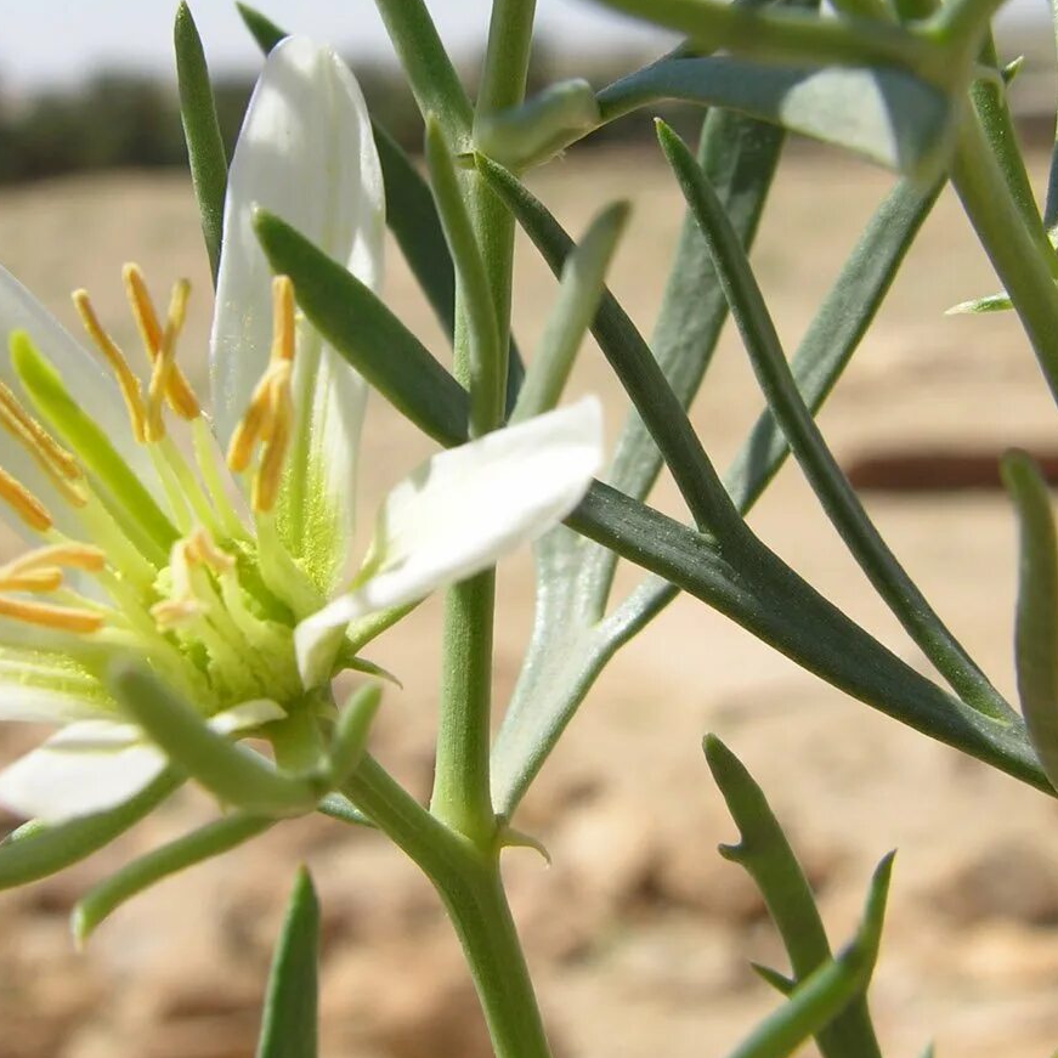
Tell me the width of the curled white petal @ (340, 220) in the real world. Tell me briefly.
Close to 0.5cm.
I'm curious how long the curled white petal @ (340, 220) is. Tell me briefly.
Roughly 1.8cm at its longest.
